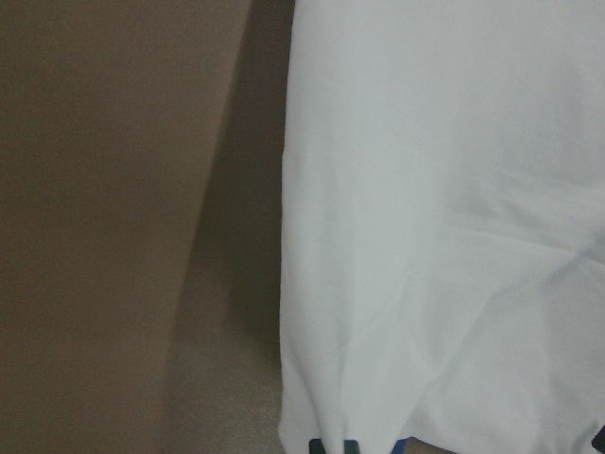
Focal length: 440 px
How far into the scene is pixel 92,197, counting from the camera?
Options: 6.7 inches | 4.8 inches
6.7 inches

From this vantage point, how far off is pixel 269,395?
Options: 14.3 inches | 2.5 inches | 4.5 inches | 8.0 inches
8.0 inches

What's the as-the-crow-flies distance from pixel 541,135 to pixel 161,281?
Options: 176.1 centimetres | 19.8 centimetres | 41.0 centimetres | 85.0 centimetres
19.8 centimetres

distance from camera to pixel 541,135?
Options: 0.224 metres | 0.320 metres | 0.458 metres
0.224 metres

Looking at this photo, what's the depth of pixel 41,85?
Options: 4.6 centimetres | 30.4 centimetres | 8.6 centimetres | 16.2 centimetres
16.2 centimetres

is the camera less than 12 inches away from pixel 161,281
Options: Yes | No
Yes

